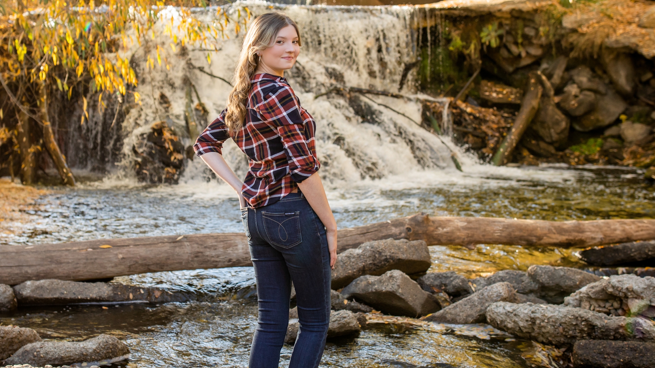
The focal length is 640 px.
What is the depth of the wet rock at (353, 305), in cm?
515.2
